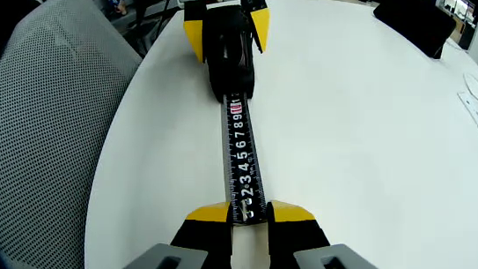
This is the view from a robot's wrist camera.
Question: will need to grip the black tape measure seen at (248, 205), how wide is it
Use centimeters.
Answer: About 2.4 cm.

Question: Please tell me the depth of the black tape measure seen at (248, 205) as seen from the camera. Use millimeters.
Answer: The black tape measure seen at (248, 205) sits about 118 mm away.

